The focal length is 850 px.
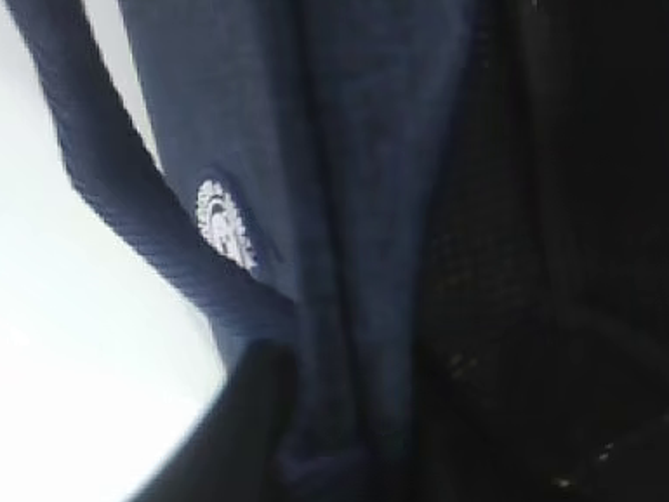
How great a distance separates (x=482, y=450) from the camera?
3.54 inches

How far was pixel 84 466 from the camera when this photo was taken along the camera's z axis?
325 millimetres

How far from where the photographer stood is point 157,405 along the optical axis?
0.324 metres

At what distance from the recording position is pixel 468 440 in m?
0.092

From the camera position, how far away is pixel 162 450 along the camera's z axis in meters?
0.329

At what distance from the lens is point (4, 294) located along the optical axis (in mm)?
304

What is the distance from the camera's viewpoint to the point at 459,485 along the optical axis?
0.084 metres

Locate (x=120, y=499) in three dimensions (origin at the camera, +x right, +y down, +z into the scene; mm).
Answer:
(-80, 93, 331)

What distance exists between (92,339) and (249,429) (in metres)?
0.234

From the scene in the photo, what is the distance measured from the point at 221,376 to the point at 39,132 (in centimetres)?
11.0

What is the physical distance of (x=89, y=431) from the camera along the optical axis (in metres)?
0.322

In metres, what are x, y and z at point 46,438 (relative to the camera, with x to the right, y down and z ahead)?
(-0.105, 0.068, 0.320)

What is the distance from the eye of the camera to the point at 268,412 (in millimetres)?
97

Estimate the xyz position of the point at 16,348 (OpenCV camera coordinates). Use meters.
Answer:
(-0.114, 0.034, 0.310)
